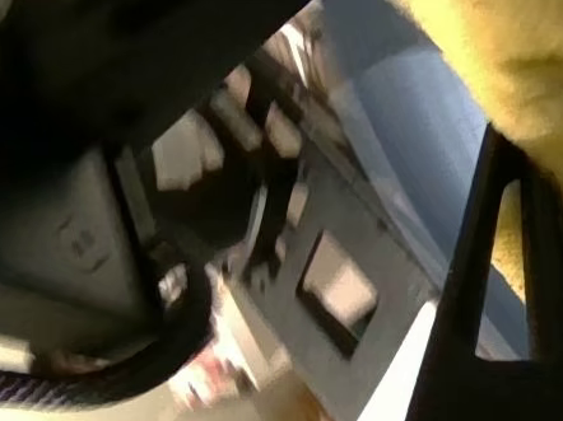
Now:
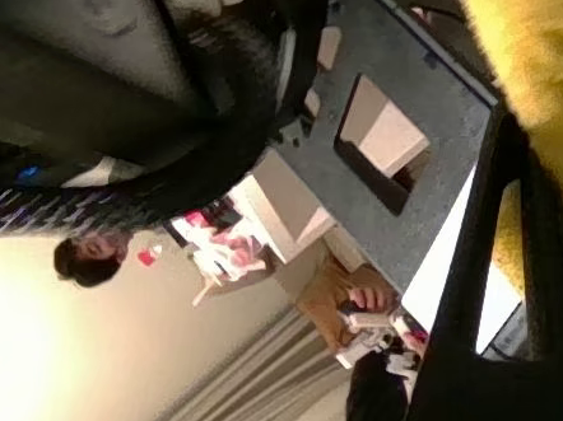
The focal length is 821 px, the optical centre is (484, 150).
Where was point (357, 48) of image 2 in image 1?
[319, 210]
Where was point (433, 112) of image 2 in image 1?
[383, 267]
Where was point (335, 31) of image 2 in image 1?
[302, 192]
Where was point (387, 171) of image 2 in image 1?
[341, 317]
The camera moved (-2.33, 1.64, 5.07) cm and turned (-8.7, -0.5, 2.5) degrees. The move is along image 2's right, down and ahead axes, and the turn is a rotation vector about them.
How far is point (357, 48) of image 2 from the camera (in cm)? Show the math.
In image 1: (319, 210)
Lens distortion: small
With the camera's turn undone = (319, 210) rotated by (8.7, 0.5, -2.5) degrees = (327, 92)
Shift in y = 92 − 48 = 44 px
Pixels from centre = 92 − 150 = -58 px
Depth = (focal length × move down − pixels from centre × move ahead) / shift = (821 × 1.64 − (-58) × 5.07) / 44 = (1346.44 − (-294.06)) / 44 = 1640.5 / 44 = 37.3 cm
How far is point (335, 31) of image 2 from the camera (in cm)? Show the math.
In image 1: (302, 192)
Lens distortion: small
With the camera's turn undone = (302, 192) rotated by (8.7, 0.5, -2.5) degrees = (308, 75)
Shift in y = 75 − 31 = 44 px
Pixels from centre = 75 − 150 = -75 px
Depth = (focal length × move down − pixels from centre × move ahead) / shift = (821 × 1.64 − (-75) × 5.07) / 44 = (1346.44 − (-380.25)) / 44 = 1726.69 / 44 = 39.2 cm
